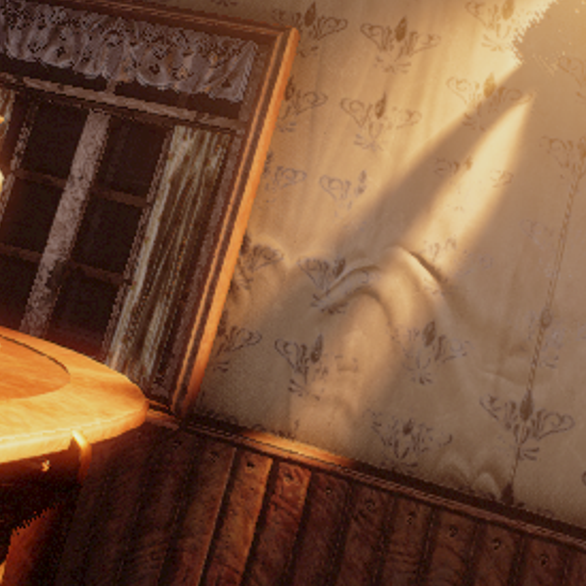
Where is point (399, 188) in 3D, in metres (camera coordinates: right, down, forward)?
(0.43, -0.42, 2.63)

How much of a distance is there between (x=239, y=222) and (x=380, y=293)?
2.03ft

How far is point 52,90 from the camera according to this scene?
300cm

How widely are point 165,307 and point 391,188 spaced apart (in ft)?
3.31

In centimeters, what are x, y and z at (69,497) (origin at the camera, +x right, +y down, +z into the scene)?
(-56, 51, 184)

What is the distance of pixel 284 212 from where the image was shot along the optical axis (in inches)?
108

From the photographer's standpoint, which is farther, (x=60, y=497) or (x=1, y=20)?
(x=1, y=20)

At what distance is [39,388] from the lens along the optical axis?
1.81m

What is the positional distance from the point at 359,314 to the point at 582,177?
0.99m

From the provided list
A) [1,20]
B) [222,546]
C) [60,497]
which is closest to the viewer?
[60,497]

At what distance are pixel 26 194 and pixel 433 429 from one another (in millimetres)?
3516

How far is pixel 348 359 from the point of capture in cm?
261

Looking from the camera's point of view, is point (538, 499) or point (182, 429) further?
point (182, 429)

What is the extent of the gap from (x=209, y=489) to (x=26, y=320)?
3.47ft

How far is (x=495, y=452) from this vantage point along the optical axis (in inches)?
96.2

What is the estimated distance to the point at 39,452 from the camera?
1308mm

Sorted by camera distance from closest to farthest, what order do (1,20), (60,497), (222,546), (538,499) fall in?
(60,497) < (538,499) < (222,546) < (1,20)

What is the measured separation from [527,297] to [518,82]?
0.85m

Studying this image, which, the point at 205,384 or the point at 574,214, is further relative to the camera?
the point at 205,384

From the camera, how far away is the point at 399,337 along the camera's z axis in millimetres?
2570

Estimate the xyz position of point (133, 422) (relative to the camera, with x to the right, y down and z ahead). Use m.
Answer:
(-0.38, 0.31, 1.73)

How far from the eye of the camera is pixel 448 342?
99.4 inches

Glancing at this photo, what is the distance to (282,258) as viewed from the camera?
2716 mm
